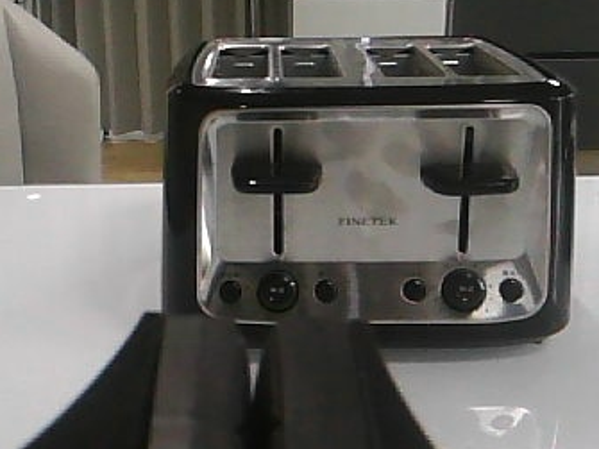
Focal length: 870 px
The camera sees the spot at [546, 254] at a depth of 55.2 centimeters.
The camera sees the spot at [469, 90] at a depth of 53.0 centimeters.
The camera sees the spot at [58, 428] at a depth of 8.7 centimeters.
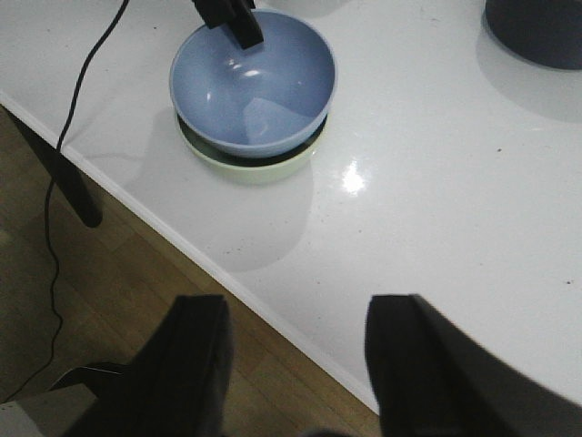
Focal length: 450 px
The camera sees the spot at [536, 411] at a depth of 6.8 centimeters.
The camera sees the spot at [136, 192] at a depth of 41.5 centimeters.
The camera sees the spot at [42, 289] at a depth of 117.5 centimeters.
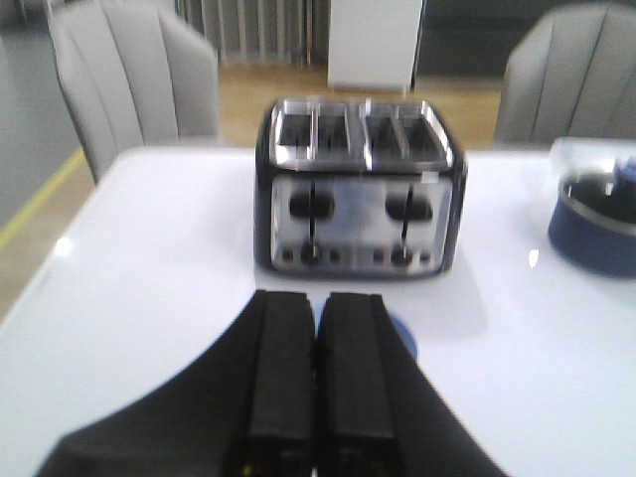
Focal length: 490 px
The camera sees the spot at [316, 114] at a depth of 69.2 centimeters.
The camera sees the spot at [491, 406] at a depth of 50.4 centimeters.
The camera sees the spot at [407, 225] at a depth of 59.5 centimeters.
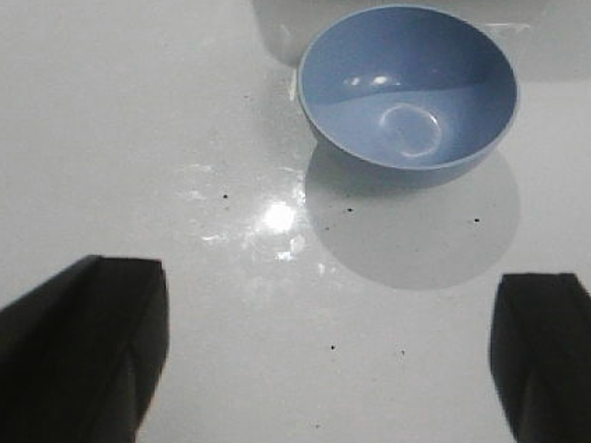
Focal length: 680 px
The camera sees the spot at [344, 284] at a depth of 40.1 centimeters.
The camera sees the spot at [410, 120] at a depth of 45.6 centimeters.
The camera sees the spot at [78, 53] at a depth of 50.6 centimeters.
